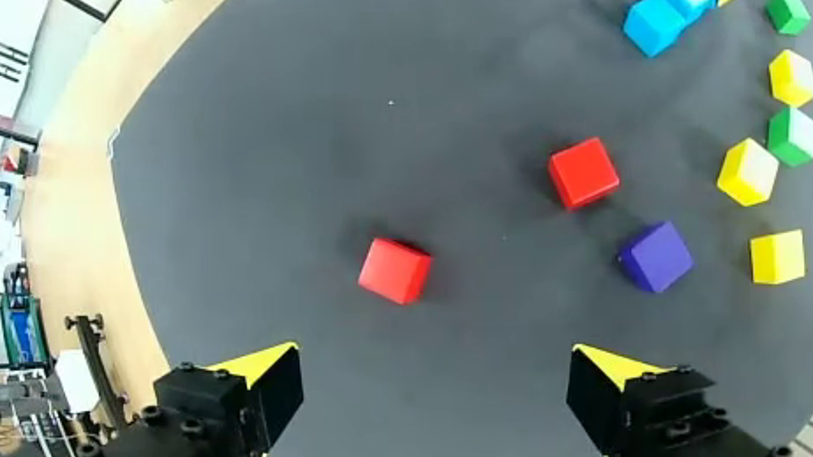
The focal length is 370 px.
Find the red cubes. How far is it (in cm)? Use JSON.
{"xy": [582, 172], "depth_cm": 19.2}
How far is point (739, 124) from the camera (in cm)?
19.4
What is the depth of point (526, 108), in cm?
23.3
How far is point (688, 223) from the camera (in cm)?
19.8
